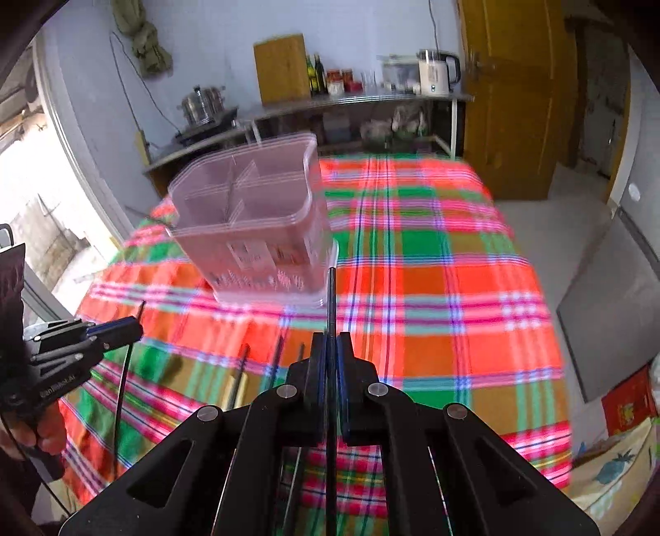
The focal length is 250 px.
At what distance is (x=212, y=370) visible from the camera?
22.7 centimetres

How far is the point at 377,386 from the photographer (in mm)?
79

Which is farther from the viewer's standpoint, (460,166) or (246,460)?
(460,166)

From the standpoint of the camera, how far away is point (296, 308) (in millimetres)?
260

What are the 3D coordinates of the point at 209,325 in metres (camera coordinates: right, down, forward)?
(-0.135, 0.056, 0.263)

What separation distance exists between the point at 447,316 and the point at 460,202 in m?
0.188

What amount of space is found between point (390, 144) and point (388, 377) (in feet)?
4.421

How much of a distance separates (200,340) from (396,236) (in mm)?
259

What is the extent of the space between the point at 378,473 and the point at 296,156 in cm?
28.6

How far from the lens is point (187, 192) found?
0.233 meters

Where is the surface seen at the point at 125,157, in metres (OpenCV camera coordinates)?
(-1.126, -0.664, 0.955)

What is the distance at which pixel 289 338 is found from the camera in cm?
23.9

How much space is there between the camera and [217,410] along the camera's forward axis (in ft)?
0.222

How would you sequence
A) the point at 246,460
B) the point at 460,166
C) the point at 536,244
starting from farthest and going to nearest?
the point at 536,244
the point at 460,166
the point at 246,460

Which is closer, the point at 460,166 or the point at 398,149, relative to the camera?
the point at 460,166

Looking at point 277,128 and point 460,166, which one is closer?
point 460,166

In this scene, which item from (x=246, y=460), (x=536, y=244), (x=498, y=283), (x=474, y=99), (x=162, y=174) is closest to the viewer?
(x=246, y=460)

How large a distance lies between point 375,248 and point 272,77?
1511 mm

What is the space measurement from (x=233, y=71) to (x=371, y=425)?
182.7 cm

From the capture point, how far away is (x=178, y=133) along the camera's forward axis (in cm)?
106.2

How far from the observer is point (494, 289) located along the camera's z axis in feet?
0.722

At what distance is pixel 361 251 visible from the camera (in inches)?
11.58

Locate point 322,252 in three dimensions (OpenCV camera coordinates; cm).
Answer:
(-0.6, -2.3, 24.5)
